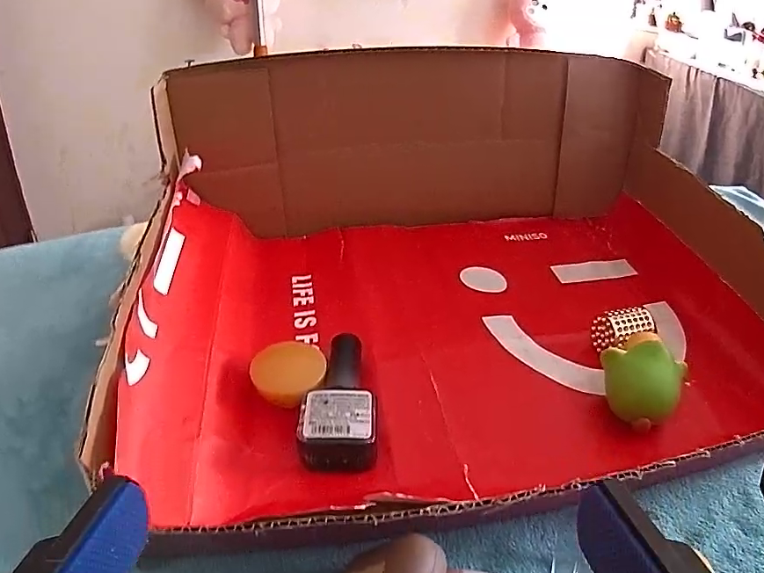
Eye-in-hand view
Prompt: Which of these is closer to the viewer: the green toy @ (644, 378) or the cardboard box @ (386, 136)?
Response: green toy

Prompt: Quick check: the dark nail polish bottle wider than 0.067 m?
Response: No.

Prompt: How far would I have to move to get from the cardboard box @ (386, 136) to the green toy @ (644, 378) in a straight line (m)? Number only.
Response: 0.236

